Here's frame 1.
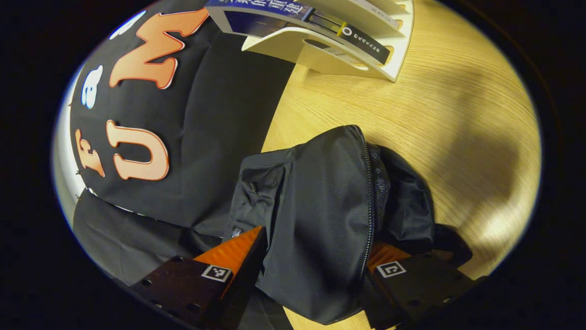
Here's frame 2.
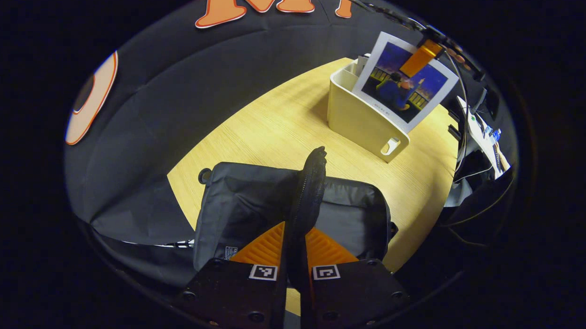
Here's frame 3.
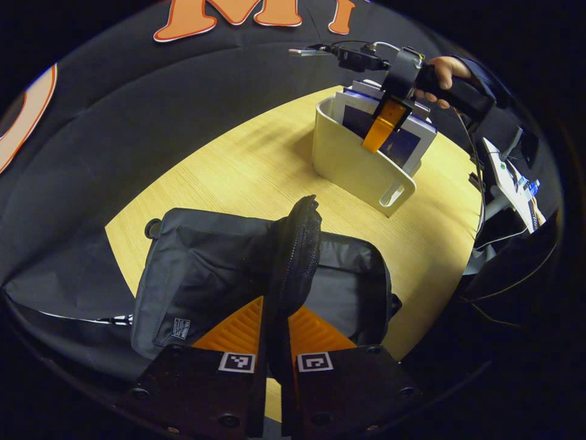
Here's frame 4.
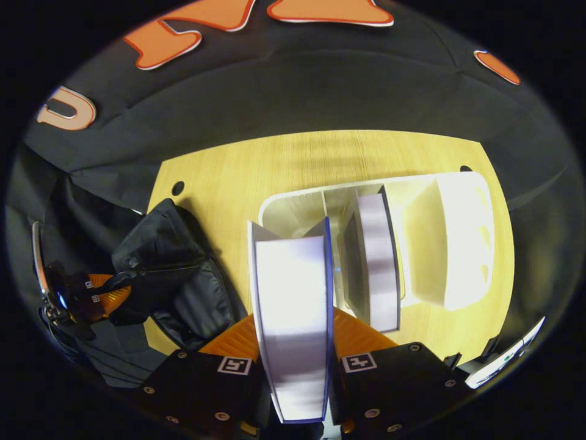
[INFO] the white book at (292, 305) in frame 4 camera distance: 8.8 centimeters
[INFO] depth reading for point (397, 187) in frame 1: 12.2 centimeters
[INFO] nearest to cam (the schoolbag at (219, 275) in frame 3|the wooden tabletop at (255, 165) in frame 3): the schoolbag
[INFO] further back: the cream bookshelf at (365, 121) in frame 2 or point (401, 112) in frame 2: the cream bookshelf at (365, 121) in frame 2
